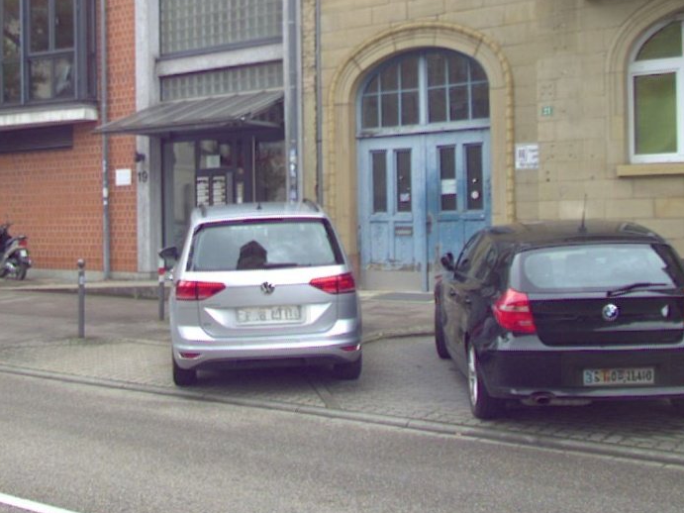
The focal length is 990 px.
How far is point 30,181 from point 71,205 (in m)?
1.33

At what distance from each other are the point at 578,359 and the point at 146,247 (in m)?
12.3

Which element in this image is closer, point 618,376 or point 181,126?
point 618,376

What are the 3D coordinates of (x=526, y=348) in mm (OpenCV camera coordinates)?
(1233, 602, 7159)

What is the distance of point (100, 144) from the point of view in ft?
61.3

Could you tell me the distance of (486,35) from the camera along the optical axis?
14.5 m

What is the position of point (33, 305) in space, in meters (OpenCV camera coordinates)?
(-4.93, 0.79, 15.32)

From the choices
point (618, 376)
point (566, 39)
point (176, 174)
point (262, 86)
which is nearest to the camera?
point (618, 376)

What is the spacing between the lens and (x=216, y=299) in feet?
27.8

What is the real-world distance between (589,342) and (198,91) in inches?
472

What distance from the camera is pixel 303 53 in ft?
52.9

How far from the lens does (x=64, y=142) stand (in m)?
19.2

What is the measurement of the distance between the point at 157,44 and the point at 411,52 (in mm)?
5332

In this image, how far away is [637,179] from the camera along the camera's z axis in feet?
43.4

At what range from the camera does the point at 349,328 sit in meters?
8.70

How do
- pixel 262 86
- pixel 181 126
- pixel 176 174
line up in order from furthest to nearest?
pixel 176 174 → pixel 262 86 → pixel 181 126

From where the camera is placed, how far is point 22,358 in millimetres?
10705

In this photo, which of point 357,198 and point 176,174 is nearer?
point 357,198

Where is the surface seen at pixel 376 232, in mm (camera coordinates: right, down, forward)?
(498, -378, 15921)

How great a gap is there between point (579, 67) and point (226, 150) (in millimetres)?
8074

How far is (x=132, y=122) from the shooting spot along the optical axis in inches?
676

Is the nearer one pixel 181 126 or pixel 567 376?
pixel 567 376

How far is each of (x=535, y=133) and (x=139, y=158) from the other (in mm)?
7337
